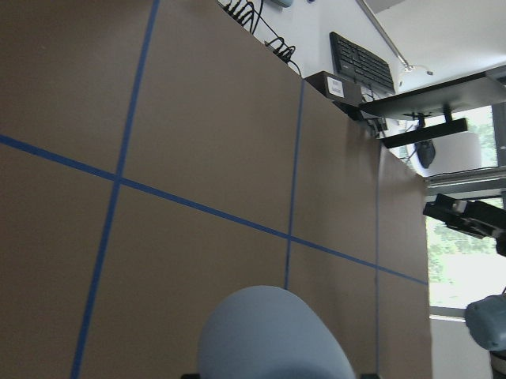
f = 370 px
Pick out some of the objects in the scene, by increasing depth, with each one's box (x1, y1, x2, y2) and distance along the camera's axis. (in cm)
1. black monitor: [360, 72, 506, 148], 94.4 cm
2. black box: [305, 71, 362, 108], 110.3 cm
3. black keyboard: [330, 32, 395, 94], 138.1 cm

